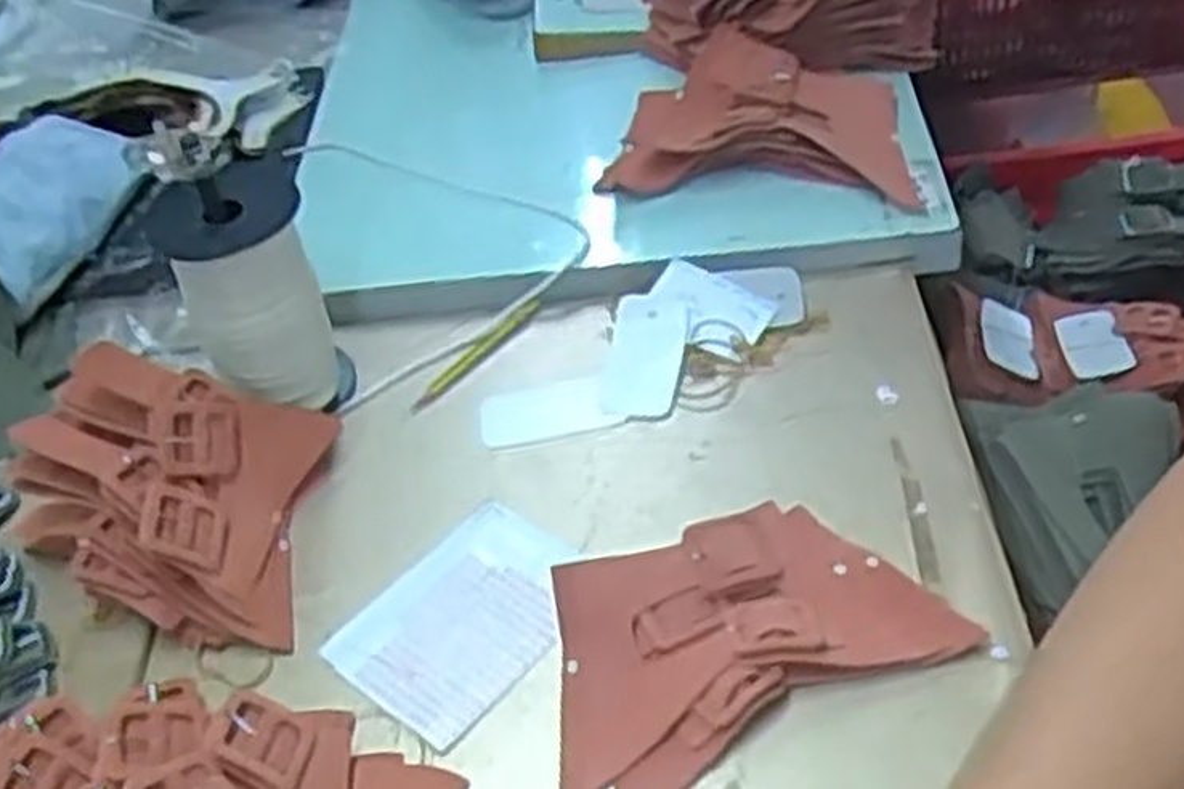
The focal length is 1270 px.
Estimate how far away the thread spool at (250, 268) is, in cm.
85.5
